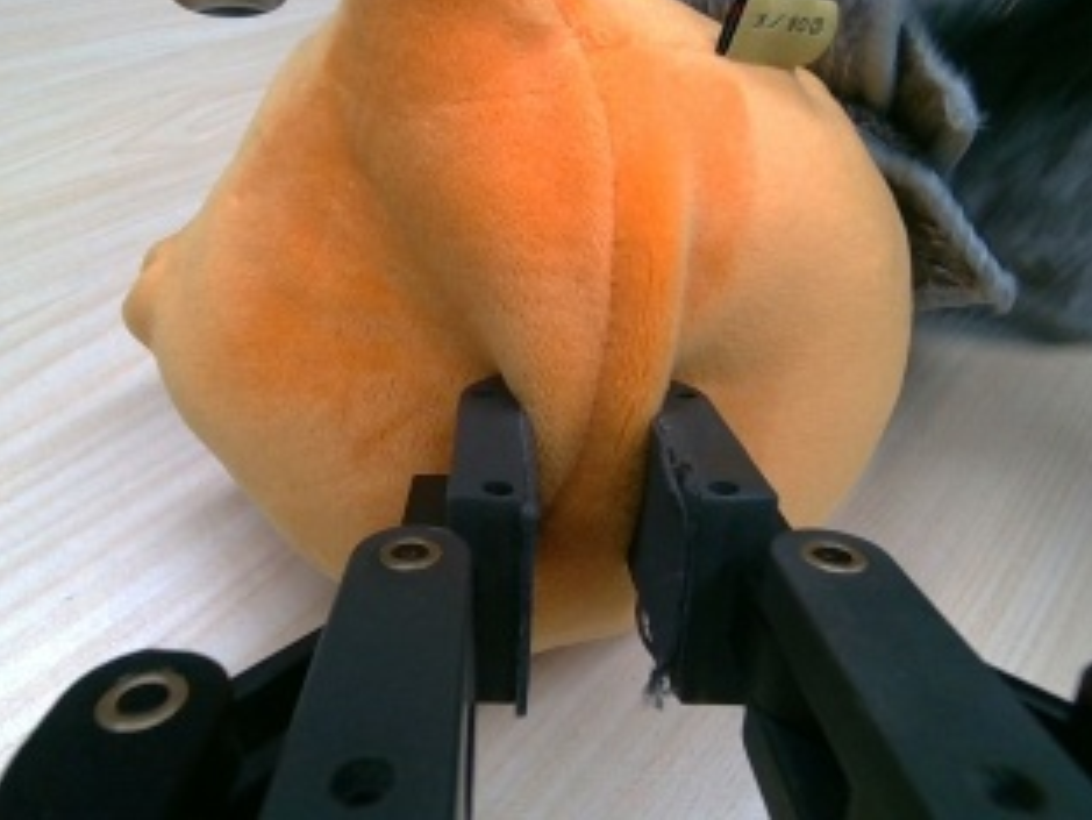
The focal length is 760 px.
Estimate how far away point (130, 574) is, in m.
0.16
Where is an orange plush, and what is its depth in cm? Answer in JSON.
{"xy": [542, 200], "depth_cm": 8.8}
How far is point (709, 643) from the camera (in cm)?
7.9
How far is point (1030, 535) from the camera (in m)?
0.20
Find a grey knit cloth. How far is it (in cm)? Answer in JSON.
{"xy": [1020, 197], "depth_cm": 17.5}
